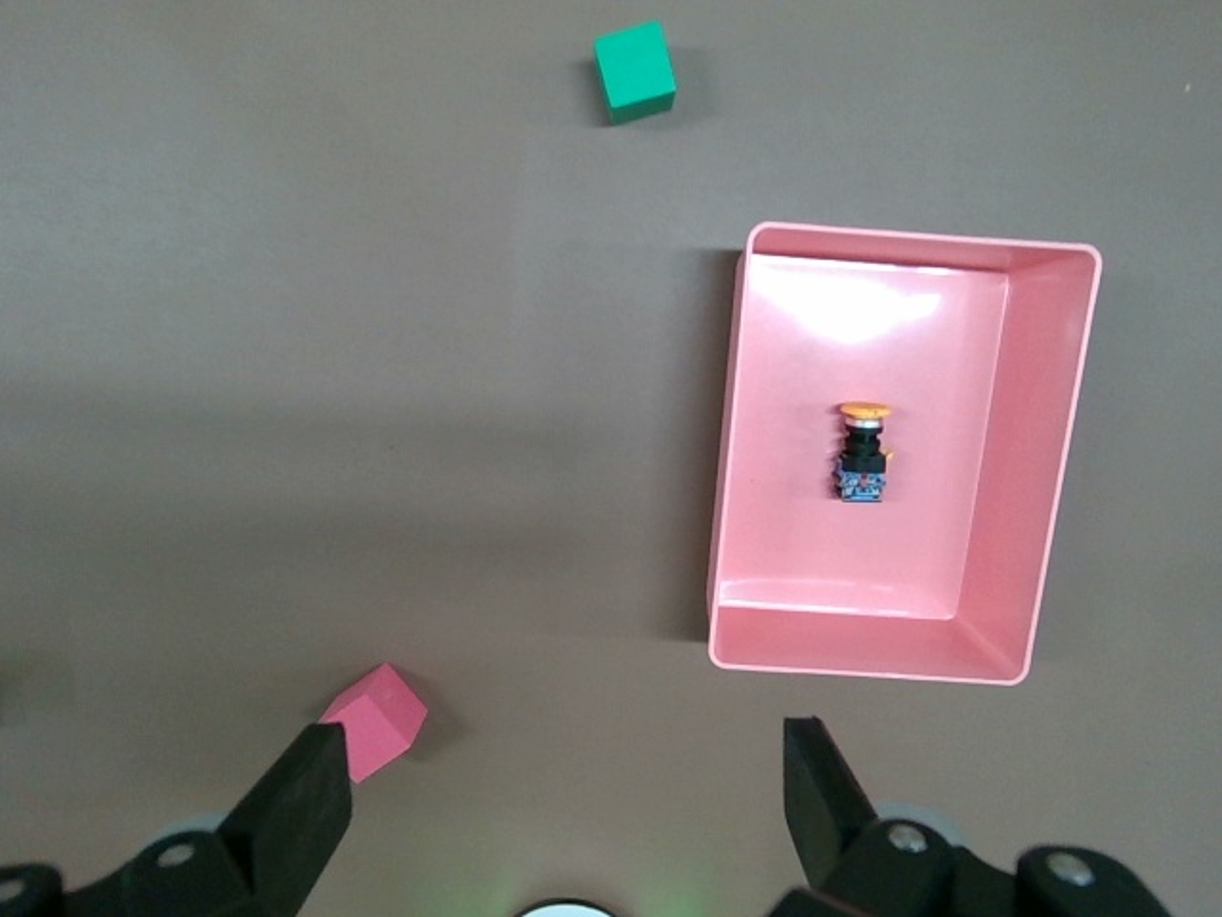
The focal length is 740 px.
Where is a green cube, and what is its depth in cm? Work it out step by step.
Location: (634, 58)
Endpoints: (601, 80), (670, 63)
Size in pixels = sqrt((670 - 601)**2 + (80 - 63)**2) = 71 px
Real size ~ 5.0 cm
Depth = focal length * real size / size in pixels = 740 * 5.0 / 71 = 52.1 cm
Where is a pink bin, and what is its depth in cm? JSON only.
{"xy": [919, 583], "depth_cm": 64.3}
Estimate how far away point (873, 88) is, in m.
0.565
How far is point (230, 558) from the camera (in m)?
0.646
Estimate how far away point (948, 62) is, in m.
0.561
